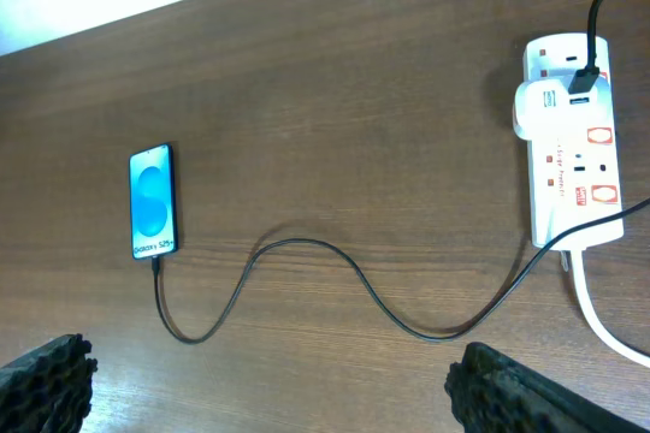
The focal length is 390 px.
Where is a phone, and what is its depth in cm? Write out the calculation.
Pixel: (152, 176)
Opposite edges: (150, 150), (155, 256)
Span in pixels = sqrt((155 - 150)^2 + (256 - 150)^2) = 106 px
Physical span: about 15.6 cm
Depth = focal length * physical span / span in pixels = 390 * 15.6 / 106 = 57.4 cm
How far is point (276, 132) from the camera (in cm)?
50.8
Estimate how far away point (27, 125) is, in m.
0.712
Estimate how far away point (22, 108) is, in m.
0.728
